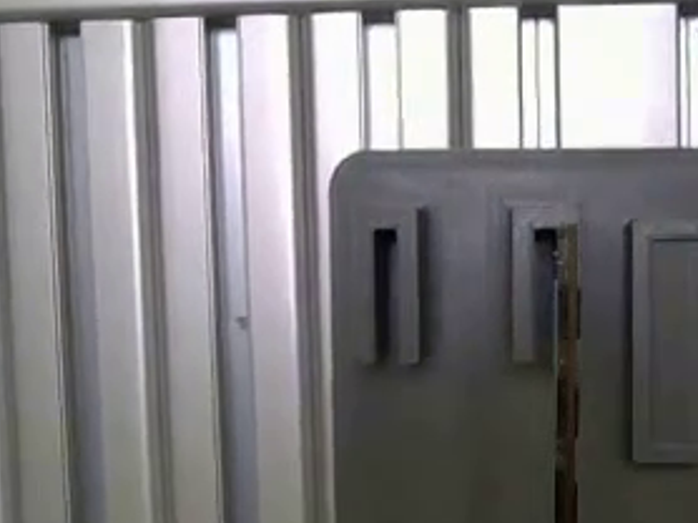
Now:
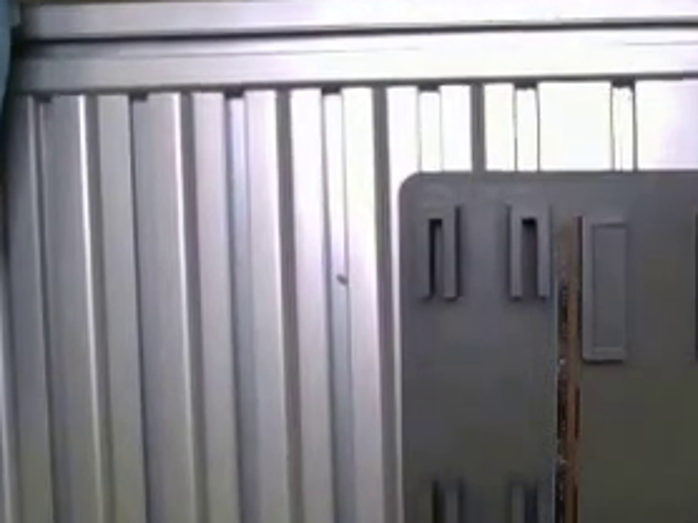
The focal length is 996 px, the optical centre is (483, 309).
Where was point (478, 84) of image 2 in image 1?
[459, 8]
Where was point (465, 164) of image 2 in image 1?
[439, 138]
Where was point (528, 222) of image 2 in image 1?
[543, 234]
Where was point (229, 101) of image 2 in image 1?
[58, 38]
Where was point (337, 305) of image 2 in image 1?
[234, 362]
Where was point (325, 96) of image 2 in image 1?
[211, 30]
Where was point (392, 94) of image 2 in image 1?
[321, 25]
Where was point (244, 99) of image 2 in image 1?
[81, 34]
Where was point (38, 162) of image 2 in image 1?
out of view
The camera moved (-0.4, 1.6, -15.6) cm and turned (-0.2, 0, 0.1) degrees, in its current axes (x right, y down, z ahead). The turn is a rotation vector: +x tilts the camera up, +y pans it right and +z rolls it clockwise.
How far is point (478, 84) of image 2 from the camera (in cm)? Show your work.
In image 1: (459, 8)
Lens distortion: small
Corrected for the turn = (459, 8) rotated by (0.2, 0, -0.1) degrees = (458, 4)
Shift in y = 4 - 84 = -80 px
Pixels from centre = 4 - 309 = -305 px
Depth = (focal length * move down - pixels from centre * move ahead) / shift = (996 * 1.6 - (-305) * (-15.6)) / (-80) = (1593.6 - 4758) / (-80) = -3164.4 / (-80) = 39.6 cm
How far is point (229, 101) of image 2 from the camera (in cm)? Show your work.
In image 1: (58, 38)
Lens distortion: small
Corrected for the turn = (58, 38) rotated by (0.2, 0, -0.1) degrees = (57, 35)
Shift in x = 57 - 229 = -172 px
Pixels from centre = 57 - 483 = -426 px
Depth = (focal length * move right - pixels from centre * move ahead) / shift = (996 * (-0.4) - (-426) * (-15.6)) / (-172) = (-398.4 - 6645.6) / (-172) = -7044 / (-172) = 41.0 cm
